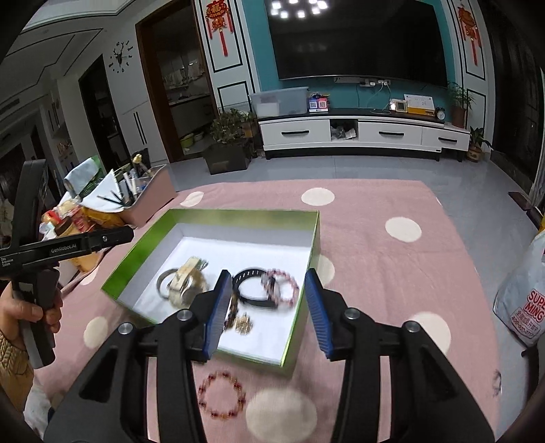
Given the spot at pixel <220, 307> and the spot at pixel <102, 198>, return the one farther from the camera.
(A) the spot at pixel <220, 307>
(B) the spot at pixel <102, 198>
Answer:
B
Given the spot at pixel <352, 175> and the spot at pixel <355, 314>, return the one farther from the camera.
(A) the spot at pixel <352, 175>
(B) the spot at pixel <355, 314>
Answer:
A
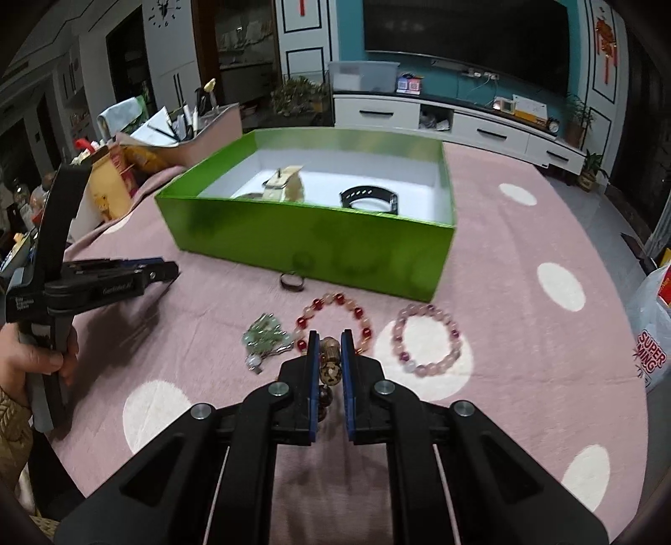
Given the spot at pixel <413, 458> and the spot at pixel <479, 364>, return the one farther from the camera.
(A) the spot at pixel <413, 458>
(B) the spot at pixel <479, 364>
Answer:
B
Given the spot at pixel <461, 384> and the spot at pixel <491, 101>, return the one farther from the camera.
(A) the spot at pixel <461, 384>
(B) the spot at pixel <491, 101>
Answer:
B
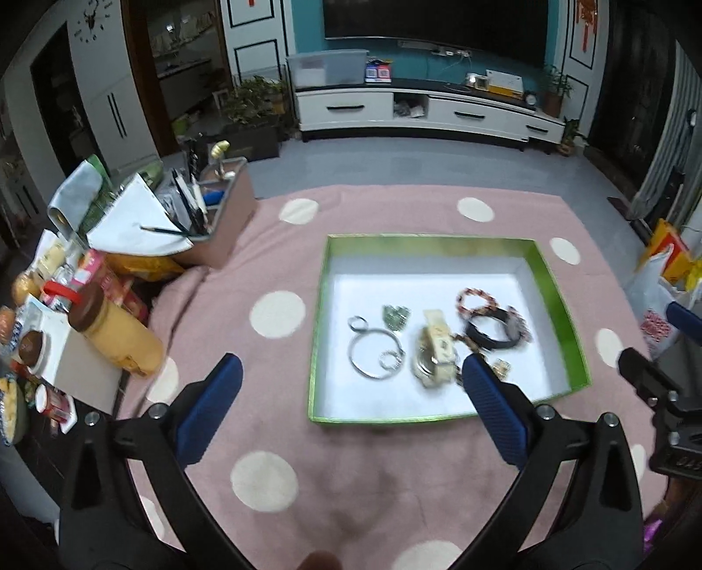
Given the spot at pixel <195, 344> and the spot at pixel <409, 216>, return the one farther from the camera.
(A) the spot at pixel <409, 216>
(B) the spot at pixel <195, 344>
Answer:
A
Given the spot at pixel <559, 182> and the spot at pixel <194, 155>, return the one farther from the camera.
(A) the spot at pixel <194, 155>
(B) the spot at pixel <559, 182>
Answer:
B
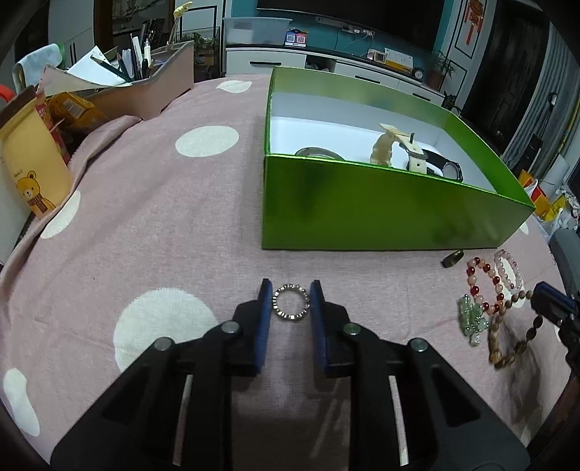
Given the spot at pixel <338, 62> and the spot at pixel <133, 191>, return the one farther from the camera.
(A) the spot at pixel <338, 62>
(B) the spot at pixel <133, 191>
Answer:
A
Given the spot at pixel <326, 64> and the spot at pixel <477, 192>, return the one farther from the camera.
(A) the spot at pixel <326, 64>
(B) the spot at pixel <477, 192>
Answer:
A
